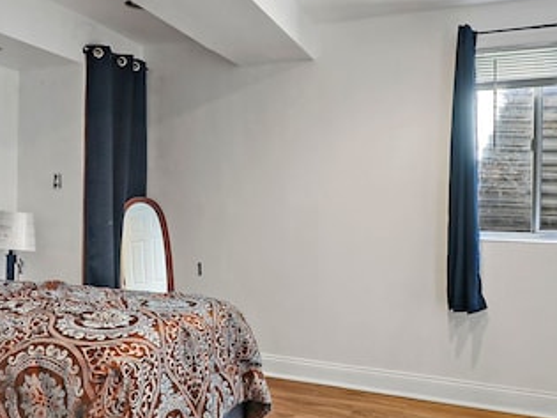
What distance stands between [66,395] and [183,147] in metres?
2.84

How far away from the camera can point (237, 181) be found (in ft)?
13.7

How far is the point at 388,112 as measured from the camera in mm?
3818

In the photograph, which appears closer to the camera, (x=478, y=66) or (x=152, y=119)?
(x=478, y=66)

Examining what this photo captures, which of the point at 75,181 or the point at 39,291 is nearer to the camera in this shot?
the point at 39,291

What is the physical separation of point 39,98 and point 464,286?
323 centimetres

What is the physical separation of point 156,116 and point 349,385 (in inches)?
100

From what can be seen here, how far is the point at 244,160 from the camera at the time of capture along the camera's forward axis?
4171 mm

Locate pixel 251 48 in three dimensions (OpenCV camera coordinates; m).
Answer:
(-0.19, -1.08, 3.69)

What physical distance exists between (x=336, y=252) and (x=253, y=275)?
0.67 meters

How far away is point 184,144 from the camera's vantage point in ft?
14.2

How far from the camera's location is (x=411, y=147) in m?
3.76

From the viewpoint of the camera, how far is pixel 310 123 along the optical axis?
400cm

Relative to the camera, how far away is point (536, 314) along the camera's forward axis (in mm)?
3546

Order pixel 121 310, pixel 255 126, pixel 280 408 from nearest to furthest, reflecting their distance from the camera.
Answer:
pixel 121 310 → pixel 280 408 → pixel 255 126

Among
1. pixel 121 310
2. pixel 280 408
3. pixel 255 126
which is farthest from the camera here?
pixel 255 126

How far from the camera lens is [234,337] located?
259 centimetres

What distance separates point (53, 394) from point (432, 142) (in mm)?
2840

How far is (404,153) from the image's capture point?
378cm

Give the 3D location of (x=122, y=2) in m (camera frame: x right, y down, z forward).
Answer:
(-1.03, -1.36, 3.51)

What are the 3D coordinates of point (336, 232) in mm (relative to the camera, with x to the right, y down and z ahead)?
(403, 169, 3934)

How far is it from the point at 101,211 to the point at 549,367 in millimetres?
3077

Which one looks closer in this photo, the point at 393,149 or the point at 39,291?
the point at 39,291
